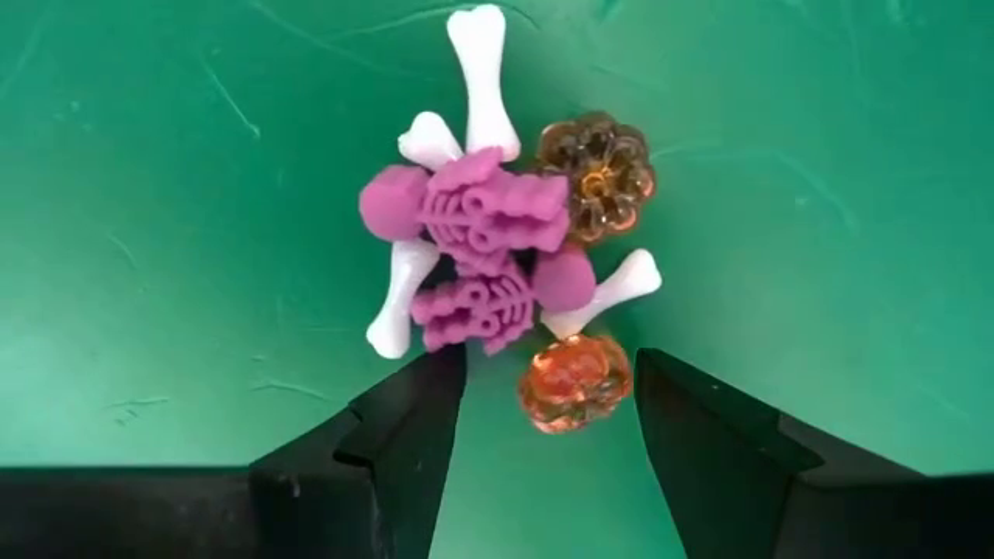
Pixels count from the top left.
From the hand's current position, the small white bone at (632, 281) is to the right.
